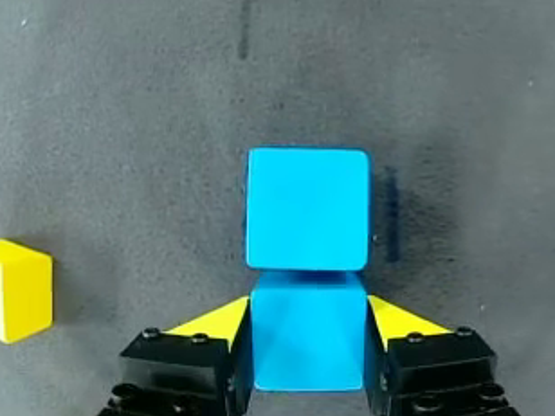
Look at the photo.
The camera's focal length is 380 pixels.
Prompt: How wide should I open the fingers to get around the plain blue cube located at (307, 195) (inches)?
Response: Maybe 1 inch.

